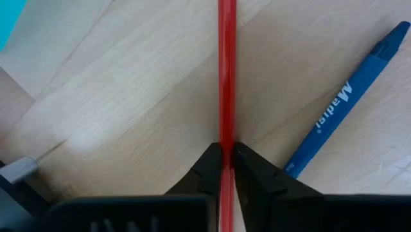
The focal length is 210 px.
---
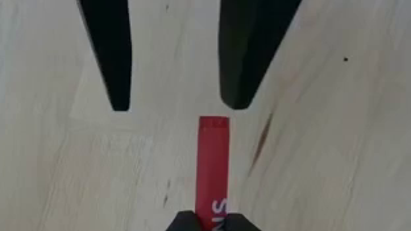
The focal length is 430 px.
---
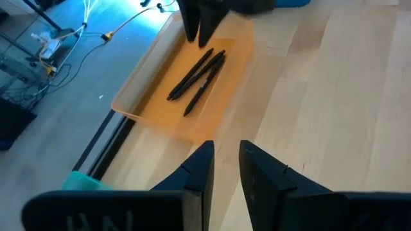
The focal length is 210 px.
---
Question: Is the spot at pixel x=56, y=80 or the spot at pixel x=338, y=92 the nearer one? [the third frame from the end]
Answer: The spot at pixel x=338, y=92.

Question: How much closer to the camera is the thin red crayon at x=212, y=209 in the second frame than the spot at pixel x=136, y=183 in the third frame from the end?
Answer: 0.023 meters.

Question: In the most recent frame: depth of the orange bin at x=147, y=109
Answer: Around 0.422 meters.

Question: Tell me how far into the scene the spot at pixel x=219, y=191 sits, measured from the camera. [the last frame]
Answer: Around 0.293 meters.

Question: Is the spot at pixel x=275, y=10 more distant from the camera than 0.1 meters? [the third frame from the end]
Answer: Nope.

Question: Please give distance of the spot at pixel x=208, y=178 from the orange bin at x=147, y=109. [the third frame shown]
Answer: Around 0.366 meters.

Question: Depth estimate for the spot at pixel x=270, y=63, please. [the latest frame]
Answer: Around 0.371 meters.

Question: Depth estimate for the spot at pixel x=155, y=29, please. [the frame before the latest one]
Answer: Around 0.220 meters.

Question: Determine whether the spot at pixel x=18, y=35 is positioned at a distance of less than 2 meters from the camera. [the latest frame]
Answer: Nope.

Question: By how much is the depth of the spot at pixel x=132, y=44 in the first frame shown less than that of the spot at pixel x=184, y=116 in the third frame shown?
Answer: 0.283 meters.

